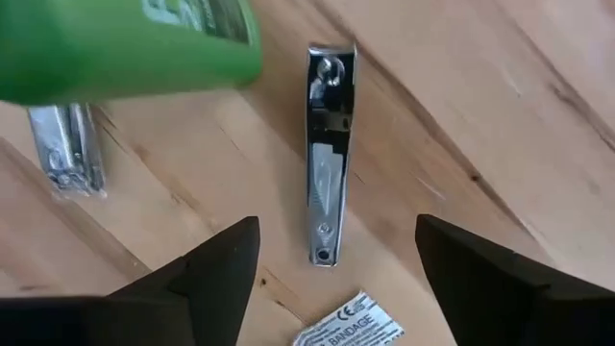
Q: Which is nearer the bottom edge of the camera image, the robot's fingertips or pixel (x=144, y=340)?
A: pixel (x=144, y=340)
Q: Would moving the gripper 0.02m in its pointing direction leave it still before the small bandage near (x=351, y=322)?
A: no
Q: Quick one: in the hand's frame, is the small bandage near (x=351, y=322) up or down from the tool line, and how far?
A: down 0.054m
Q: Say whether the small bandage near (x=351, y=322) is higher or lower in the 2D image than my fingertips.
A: lower
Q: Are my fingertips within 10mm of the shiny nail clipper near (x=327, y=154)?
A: no
